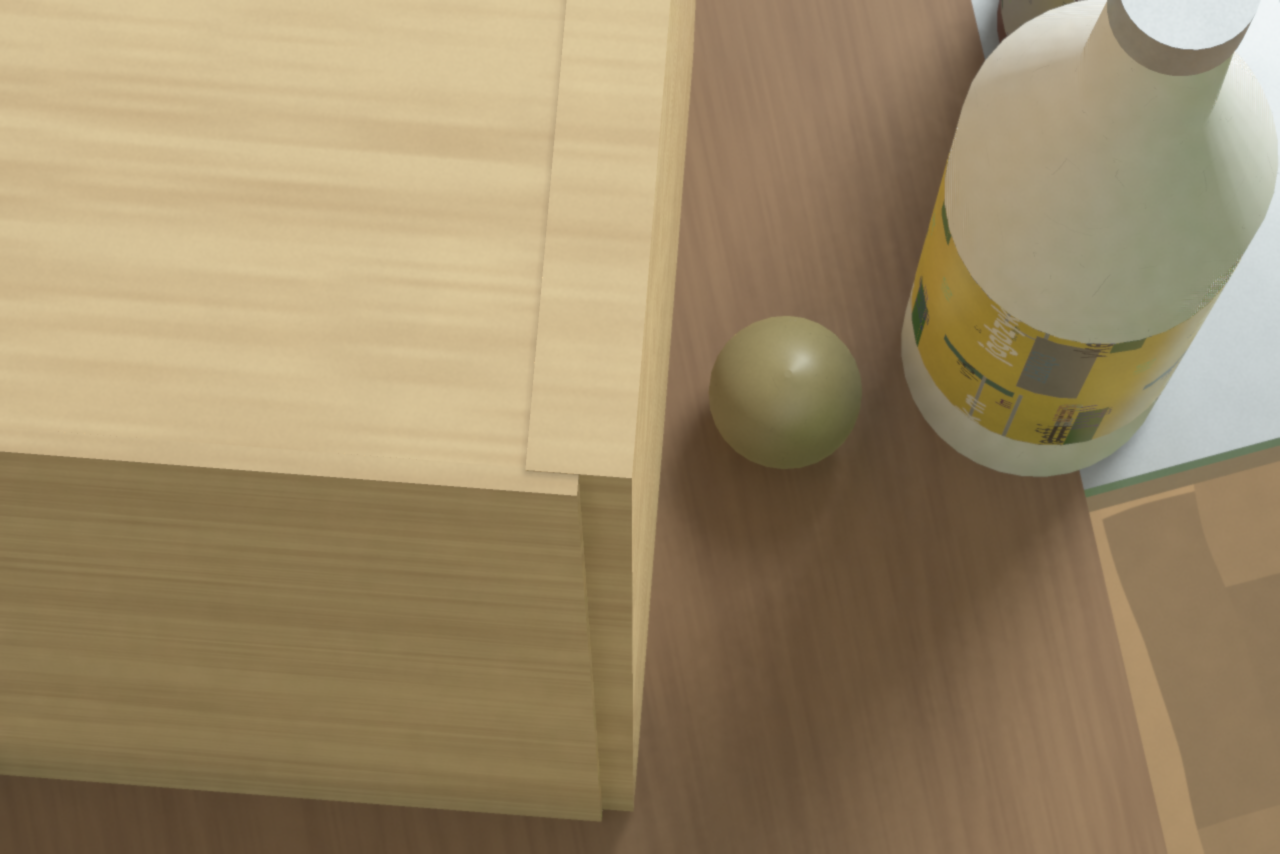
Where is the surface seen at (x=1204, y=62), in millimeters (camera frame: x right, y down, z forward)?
(117, -75, 751)

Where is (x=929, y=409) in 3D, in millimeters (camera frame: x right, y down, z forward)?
(81, -5, 1020)

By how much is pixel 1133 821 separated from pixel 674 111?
1.085 ft

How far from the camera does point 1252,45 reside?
106.0 cm

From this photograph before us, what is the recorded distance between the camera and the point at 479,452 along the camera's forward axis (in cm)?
59.0

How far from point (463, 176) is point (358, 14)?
3.4 centimetres

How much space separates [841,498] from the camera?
1028 mm

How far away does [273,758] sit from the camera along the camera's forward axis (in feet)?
3.057

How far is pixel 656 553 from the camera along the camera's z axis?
1024mm

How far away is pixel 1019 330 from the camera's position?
2.927ft

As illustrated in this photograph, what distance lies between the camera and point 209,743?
2.997ft

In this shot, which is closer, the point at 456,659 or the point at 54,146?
the point at 54,146

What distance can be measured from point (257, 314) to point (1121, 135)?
0.269 metres

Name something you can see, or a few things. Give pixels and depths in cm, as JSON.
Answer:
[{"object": "bottle", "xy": [1086, 227], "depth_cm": 82.9}]

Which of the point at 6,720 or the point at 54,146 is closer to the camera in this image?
the point at 54,146

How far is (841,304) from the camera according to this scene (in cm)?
104.1

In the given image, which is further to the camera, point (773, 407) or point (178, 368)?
point (773, 407)

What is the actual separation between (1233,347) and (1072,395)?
12.0 centimetres
